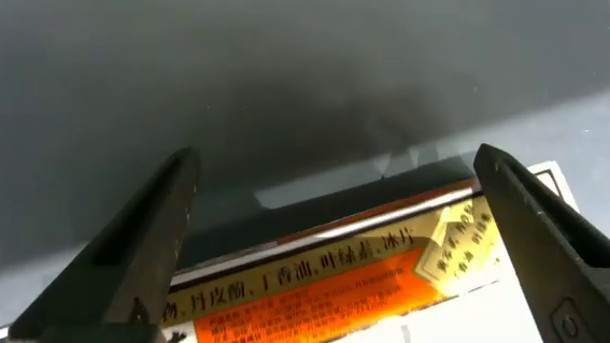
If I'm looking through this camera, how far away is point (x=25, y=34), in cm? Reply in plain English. The depth of point (x=25, y=34) is 16.2 cm.
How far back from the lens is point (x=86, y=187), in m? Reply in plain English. From where the picture was taken, point (x=86, y=187) is about 0.150 m away.
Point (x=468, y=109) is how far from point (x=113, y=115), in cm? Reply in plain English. The direct distance between point (x=113, y=115) and point (x=468, y=109) works out to 16.0 cm.
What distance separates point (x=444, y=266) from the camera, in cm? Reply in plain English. Along the camera's viewing axis, point (x=444, y=266) is 13.7 cm out.
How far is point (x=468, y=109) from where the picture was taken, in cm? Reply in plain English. Seen from the camera, point (x=468, y=109) lies at a depth of 16.3 cm.
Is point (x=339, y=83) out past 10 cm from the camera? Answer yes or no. yes
